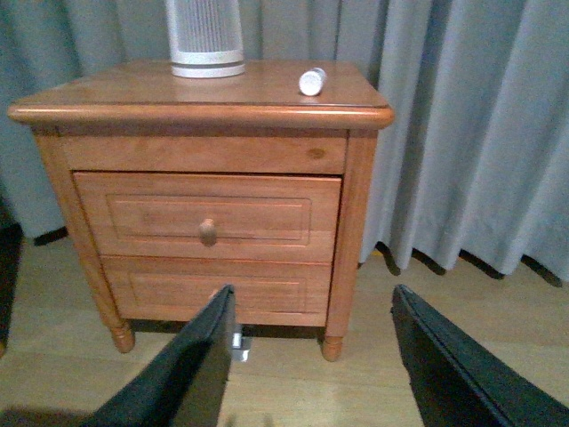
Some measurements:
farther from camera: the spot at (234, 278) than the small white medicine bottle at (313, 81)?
yep

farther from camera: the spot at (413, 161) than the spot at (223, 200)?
yep

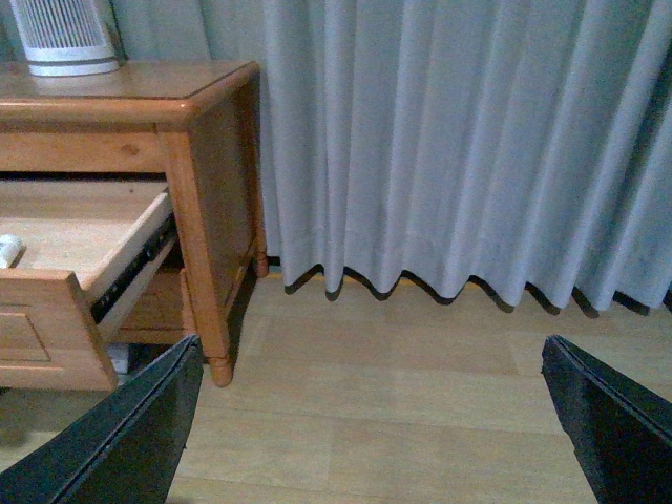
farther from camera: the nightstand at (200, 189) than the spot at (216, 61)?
nope

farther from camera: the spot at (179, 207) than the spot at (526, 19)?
nope

